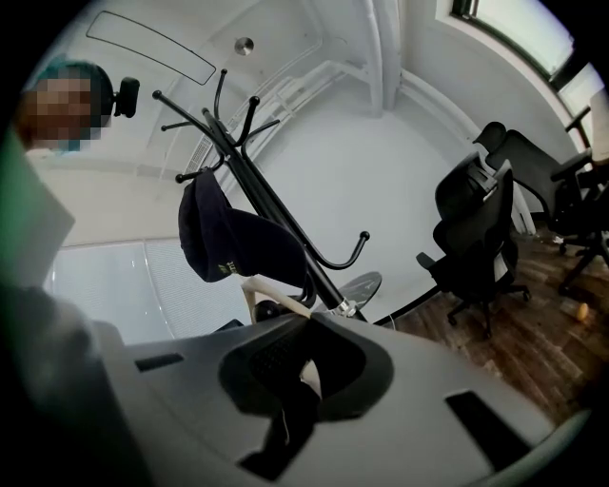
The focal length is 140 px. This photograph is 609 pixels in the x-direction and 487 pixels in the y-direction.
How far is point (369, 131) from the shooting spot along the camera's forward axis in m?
1.317

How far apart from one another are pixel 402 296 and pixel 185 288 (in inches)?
92.92

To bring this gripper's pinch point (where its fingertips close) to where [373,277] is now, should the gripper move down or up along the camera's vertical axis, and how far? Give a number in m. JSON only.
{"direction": "down", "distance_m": 0.230}

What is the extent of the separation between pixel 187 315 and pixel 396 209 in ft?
7.770

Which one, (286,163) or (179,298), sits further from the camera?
(286,163)

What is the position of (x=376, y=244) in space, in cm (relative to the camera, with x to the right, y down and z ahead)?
(71.2, 2.9, 141.9)

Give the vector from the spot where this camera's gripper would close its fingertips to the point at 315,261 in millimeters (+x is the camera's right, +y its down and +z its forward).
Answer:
(19, -23, 116)

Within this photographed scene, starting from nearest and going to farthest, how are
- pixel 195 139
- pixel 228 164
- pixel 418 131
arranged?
1. pixel 228 164
2. pixel 418 131
3. pixel 195 139

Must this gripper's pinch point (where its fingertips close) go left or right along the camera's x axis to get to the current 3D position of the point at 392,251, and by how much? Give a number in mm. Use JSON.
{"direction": "right", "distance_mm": 877}

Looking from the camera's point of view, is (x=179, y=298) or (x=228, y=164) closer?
(x=228, y=164)

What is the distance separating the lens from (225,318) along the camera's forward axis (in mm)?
1402

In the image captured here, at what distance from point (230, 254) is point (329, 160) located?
1712mm

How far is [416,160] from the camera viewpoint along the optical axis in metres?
1.156

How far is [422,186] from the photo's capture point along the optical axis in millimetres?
1171

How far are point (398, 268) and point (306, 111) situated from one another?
7.516 feet

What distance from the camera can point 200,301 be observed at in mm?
1302

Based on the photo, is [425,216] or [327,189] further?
[327,189]

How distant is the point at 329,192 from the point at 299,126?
3.533ft

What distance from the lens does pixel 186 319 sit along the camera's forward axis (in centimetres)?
108.4

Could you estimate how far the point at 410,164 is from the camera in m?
1.187

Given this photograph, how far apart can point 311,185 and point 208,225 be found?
162.8 cm

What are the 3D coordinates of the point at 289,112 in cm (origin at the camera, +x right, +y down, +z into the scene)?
(-22.1, -157.0, 139.1)

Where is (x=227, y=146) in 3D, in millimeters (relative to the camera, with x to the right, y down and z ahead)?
(-174, -207, 256)

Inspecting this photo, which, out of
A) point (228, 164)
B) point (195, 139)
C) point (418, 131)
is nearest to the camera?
point (228, 164)

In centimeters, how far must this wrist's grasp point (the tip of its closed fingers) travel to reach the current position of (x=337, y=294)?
11.9

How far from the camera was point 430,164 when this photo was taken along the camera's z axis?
1097mm

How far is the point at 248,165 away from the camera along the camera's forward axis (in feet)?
0.856
